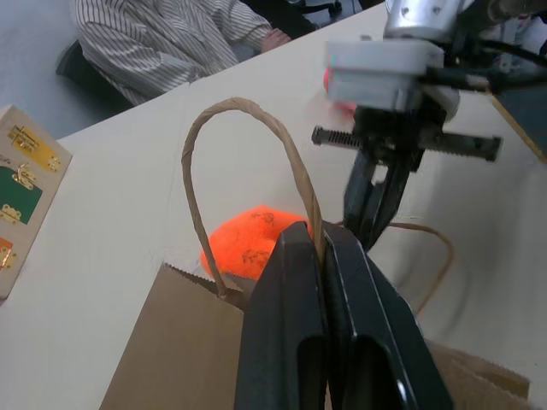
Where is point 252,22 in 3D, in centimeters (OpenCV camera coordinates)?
(-6.0, -55.3, 100.1)

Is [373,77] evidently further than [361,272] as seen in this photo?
Yes

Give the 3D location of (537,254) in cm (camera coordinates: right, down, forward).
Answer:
(20.1, 3.6, 25.4)

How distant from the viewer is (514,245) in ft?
0.862

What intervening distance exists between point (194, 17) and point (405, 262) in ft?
3.159

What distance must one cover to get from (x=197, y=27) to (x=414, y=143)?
37.85 inches

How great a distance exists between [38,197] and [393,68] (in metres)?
0.681

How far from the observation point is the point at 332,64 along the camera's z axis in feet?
0.530

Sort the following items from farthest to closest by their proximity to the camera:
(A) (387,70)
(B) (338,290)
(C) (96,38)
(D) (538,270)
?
(C) (96,38)
(D) (538,270)
(A) (387,70)
(B) (338,290)

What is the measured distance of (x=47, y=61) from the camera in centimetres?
89.3

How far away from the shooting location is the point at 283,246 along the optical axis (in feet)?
0.245

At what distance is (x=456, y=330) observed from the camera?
9.50 inches

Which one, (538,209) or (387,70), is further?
(538,209)

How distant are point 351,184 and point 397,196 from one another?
0.030m

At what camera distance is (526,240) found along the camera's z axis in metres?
0.263

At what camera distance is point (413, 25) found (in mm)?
191

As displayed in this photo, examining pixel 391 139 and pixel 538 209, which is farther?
pixel 538 209

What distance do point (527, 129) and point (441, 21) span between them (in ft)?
0.630

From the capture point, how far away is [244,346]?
0.198ft

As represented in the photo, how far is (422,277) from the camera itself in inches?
10.65

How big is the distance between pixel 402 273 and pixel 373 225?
9.5 cm

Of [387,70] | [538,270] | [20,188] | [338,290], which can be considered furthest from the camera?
[20,188]

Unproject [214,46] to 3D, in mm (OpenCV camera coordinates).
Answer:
(-176, -486, 1013)
